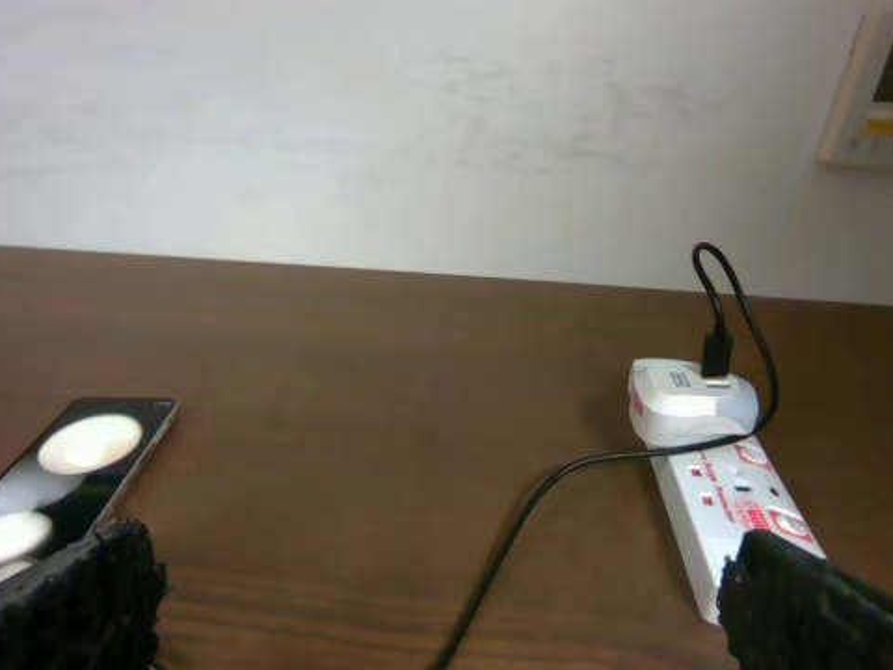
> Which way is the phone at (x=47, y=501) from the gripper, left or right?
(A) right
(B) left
B
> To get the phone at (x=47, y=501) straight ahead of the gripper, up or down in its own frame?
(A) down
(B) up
A
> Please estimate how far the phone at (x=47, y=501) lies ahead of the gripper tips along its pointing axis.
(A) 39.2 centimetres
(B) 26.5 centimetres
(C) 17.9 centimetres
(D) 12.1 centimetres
C
